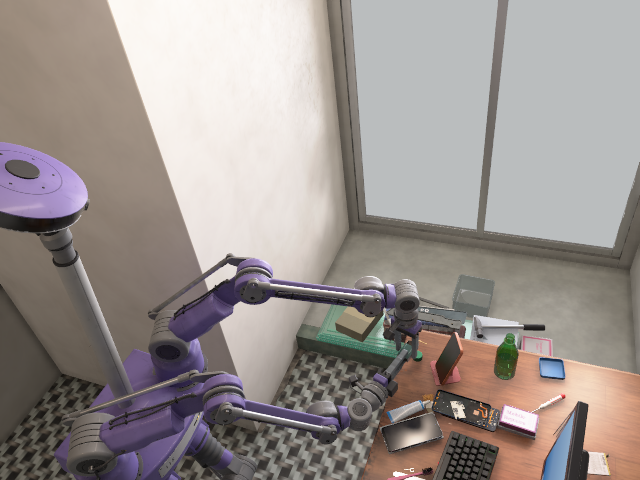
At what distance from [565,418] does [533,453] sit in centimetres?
15.1

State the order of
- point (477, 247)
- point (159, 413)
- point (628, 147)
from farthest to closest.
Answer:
point (477, 247), point (628, 147), point (159, 413)

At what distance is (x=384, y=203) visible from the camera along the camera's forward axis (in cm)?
312.4

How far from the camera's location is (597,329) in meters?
2.52

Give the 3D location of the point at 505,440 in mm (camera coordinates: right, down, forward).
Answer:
(509, 550, 1486)

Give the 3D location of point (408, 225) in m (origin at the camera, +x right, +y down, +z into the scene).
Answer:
(0.514, -0.084, 3.143)

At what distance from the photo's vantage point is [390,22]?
2.45m

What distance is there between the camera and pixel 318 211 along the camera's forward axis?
108.20 inches

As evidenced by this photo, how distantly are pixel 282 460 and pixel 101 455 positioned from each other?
118.1 centimetres

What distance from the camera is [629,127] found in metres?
2.37

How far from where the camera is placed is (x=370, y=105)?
9.025ft

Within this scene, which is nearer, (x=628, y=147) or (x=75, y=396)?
(x=628, y=147)

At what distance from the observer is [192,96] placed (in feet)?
5.26

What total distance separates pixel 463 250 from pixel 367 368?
0.91 meters

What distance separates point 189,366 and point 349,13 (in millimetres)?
1736

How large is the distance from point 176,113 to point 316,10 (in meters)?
1.10

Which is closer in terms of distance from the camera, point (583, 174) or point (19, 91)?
point (19, 91)

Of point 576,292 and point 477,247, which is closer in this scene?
point 576,292

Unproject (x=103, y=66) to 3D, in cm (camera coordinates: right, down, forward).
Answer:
(-55.0, -44.1, 137.5)

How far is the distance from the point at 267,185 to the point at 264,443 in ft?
3.72

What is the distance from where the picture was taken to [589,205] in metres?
2.67

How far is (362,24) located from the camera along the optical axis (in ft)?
8.20

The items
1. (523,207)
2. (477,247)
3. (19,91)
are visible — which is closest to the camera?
(19,91)
